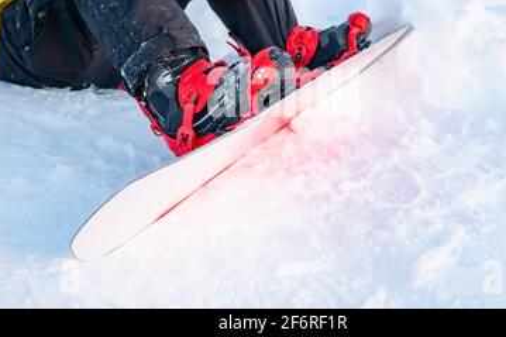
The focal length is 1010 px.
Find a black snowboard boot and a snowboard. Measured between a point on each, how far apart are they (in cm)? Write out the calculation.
Black snowboard boot: pixel (209, 95), depth ≈ 202.0 cm
Snowboard: pixel (212, 158), depth ≈ 203.7 cm
Offset across the image ≈ 12.7 cm
Depth offset = 203.7 − 202.0 = 1.7 cm
Total distance = √(offset across the image² + depth offset²) = √(12.7² + 1.7²) = 12.8 cm
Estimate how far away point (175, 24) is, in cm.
206.8
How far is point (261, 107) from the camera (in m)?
2.064
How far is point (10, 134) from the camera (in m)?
2.341
